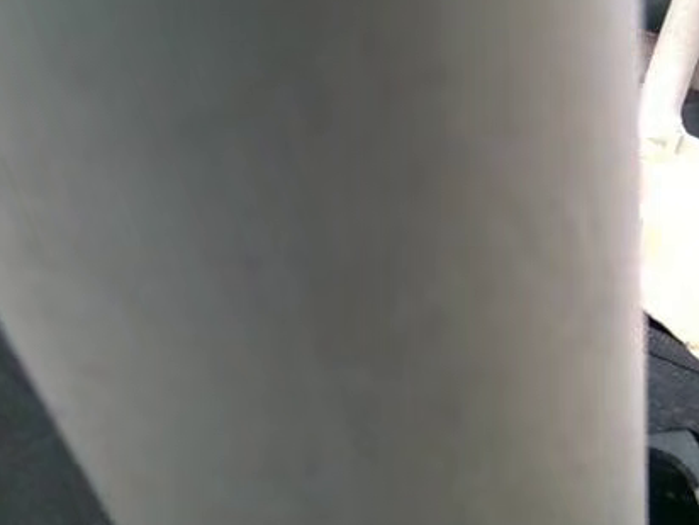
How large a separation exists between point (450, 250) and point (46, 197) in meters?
0.030

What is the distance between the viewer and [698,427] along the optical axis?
0.221 feet

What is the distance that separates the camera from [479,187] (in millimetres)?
50

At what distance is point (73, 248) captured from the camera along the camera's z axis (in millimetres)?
51

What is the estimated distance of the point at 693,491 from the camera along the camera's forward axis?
0.208ft

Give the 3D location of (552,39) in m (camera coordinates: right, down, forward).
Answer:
(0.014, -0.016, 0.048)

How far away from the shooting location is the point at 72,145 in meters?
0.046

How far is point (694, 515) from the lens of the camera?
0.207 ft

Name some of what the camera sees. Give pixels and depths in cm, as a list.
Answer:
- leg (301, 203): 4.8 cm

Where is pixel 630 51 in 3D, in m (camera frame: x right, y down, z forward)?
(0.021, -0.016, 0.052)

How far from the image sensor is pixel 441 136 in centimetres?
4.8

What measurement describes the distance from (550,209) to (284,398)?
0.083 feet

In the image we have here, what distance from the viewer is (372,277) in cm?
5.1
